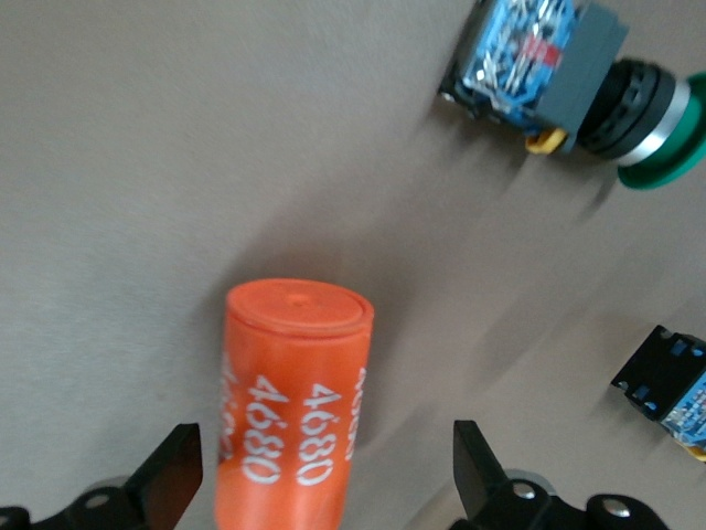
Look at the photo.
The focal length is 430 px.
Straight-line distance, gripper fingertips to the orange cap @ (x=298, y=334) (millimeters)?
About 69mm.
